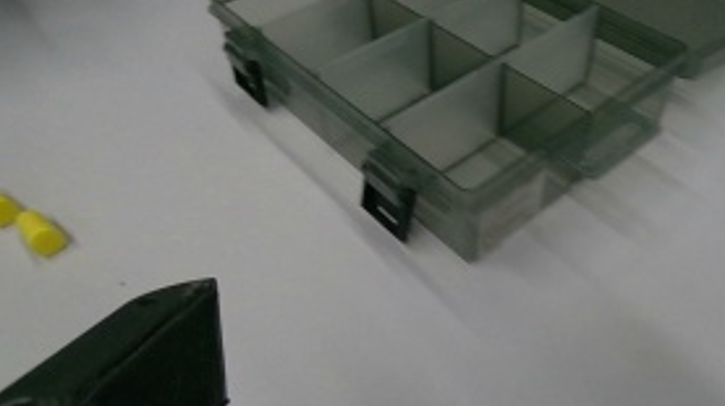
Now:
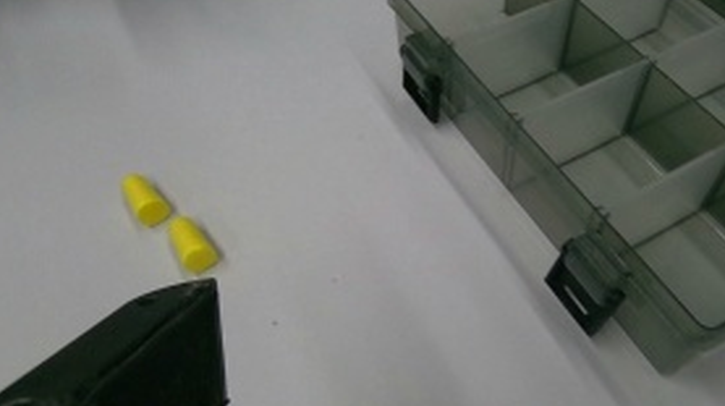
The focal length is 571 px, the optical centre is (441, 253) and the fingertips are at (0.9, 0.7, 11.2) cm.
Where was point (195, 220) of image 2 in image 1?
[45, 215]
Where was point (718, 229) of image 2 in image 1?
[508, 144]
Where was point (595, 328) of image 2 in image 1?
[405, 234]
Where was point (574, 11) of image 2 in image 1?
out of view
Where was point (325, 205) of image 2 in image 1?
[169, 186]
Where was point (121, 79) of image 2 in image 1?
out of view
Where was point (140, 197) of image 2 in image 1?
out of view
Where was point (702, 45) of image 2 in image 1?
[476, 6]
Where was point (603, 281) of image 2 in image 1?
[394, 183]
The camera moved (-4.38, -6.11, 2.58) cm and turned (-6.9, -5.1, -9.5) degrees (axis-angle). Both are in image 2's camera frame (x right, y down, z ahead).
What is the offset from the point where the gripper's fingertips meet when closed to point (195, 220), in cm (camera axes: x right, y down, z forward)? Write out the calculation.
In image 1: (45, 215)
Lens distortion: small
Corrected for the turn = (45, 215) rotated by (6.9, 5.1, 9.5) degrees = (125, 90)
Parallax in y = 90 - 220 = -130 px
Pixels from centre = 90 - 253 = -163 px
Depth = (focal length * move down - pixels from centre * move ahead) / parallax = (571 * (-6.11) - (-163) * 2.58) / (-130) = (-3488.81 - (-420.54)) / (-130) = -3068.27 / (-130) = 23.6 cm
Right of the camera = (x - centre x) * depth / focal length = (195 - 441) * 23.6 / 571 = -10.2 cm
Down from the camera = (y - centre y) * depth / focal length = (220 - 253) * 23.6 / 571 = -1.4 cm
Offset = (right, down, depth) - fingertips = (-10.2, -1.4, 23.6) - (0.9, 0.7, 11.2) = (-11.1, -2.1, 12.4) cm
Between the fingers? no
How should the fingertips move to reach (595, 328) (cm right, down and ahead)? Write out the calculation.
In image 1: (405, 234)
Lens distortion: small
Corrected for the turn = (405, 234) rotated by (6.9, 5.1, 9.5) degrees = (465, 163)
Parallax in y = 163 - 328 = -165 px
Pixels from centre = 163 - 253 = -90 px
Depth = (focal length * move down - pixels from centre * move ahead) / parallax = (571 * (-6.11) - (-90) * 2.58) / (-165) = (-3488.81 - (-232.2)) / (-165) = -3256.61 / (-165) = 19.7 cm
Right of the camera = (x - centre x) * depth / focal length = (595 - 441) * 19.7 / 571 = 5.3 cm
Down from the camera = (y - centre y) * depth / focal length = (328 - 253) * 19.7 / 571 = 2.6 cm
Offset = (right, down, depth) - fingertips = (5.3, 2.6, 19.7) - (0.9, 0.7, 11.2) = (4.4, 1.9, 8.5) cm
Between the fingers? no
